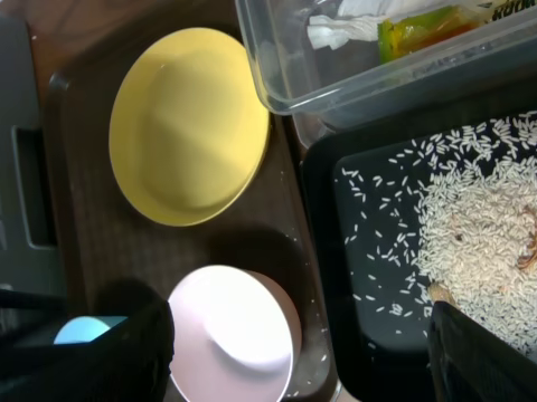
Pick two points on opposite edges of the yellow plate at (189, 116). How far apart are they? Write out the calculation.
Physical size ~ 17.9 cm
Edge pixels: (154, 44), (217, 213)
Apparent size = sqrt((217 - 154)**2 + (213 - 44)**2) = 180 px
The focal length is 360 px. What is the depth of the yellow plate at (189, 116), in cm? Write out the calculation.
Distance from the camera = focal length * physical size / apparent size = 360 * 17.9 / 180 = 35.8 cm
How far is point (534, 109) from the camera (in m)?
0.241
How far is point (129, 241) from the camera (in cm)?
38.3
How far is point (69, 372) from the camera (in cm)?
6.2
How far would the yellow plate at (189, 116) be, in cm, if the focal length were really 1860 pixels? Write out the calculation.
Distance from the camera = focal length * physical size / apparent size = 1860 * 17.9 / 180 = 185.0 cm
